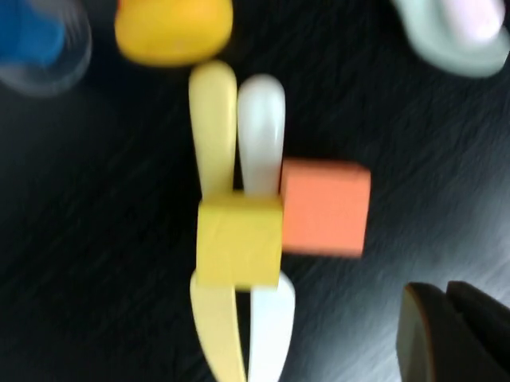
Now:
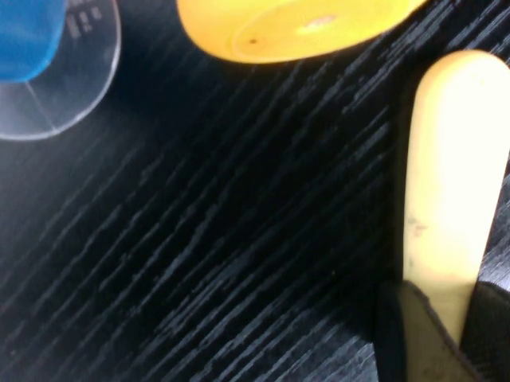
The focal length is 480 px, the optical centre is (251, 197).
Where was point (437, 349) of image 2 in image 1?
on the gripper
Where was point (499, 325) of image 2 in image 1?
on the gripper
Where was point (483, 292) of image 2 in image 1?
on the gripper
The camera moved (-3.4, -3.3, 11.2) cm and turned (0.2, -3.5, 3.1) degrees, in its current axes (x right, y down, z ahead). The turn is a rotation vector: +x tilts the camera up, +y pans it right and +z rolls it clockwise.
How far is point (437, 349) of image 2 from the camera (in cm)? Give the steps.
Same point in image 1: it moves with the camera, so can't triangulate
Depth: about 8.2 cm
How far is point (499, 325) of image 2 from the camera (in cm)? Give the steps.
Same point in image 1: it moves with the camera, so can't triangulate
Depth: about 10.0 cm
